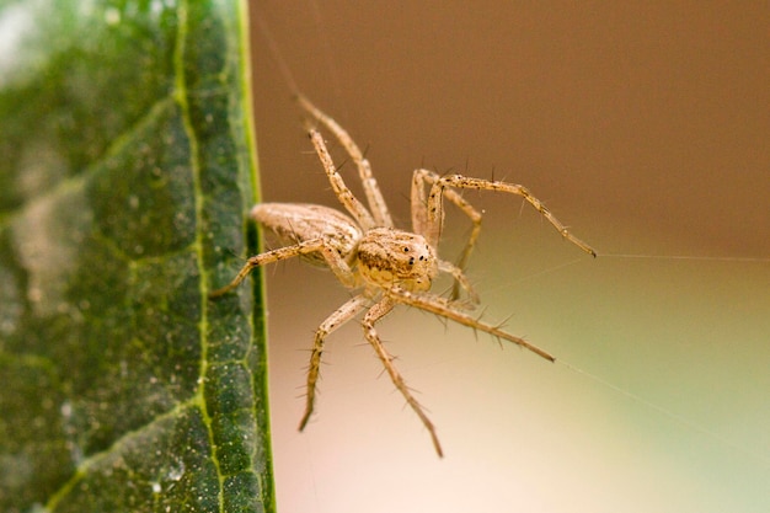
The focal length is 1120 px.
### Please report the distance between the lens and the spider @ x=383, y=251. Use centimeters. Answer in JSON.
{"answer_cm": 4.7}

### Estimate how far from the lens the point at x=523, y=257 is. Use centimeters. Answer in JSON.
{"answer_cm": 4.7}

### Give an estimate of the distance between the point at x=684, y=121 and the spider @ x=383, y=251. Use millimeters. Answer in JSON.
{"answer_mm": 14}

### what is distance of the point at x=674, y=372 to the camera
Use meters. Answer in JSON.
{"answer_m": 0.039}

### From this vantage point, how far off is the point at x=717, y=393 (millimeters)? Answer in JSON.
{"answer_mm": 38}

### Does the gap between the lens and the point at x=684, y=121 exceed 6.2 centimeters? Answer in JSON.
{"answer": false}

